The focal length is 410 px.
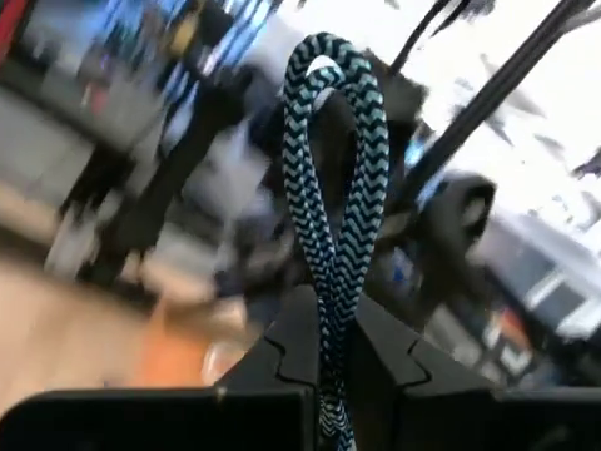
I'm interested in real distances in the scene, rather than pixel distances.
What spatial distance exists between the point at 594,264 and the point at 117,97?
4193mm

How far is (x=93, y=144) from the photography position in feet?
2.842

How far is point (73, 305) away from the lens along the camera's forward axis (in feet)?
2.026

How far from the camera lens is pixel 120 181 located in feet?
2.872

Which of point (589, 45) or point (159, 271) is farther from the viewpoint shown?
point (589, 45)

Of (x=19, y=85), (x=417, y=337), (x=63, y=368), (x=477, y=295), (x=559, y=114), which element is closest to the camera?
(x=417, y=337)

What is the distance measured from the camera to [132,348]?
2.072 ft

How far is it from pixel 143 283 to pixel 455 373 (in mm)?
783

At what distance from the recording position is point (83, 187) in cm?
86.0

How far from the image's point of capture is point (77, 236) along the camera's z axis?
74.0cm

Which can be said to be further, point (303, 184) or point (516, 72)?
point (516, 72)

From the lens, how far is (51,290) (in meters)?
0.614

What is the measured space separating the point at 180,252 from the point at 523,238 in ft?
12.552

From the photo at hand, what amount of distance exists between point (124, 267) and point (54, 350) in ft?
0.833

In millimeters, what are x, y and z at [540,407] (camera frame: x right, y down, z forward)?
(21, 16, 36)

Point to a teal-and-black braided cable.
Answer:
(324, 164)

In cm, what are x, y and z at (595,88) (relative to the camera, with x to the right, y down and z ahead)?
(228.4, -106.3, 319.7)

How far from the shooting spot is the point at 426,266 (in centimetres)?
25.5
